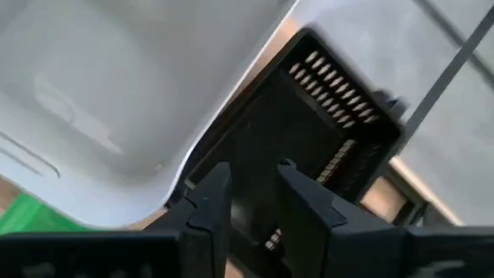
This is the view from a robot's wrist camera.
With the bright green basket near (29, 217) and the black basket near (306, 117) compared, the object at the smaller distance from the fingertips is the black basket.
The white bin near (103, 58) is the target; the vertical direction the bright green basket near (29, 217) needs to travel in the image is up.
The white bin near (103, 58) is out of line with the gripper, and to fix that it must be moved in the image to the right.
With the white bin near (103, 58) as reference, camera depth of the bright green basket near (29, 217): farther.
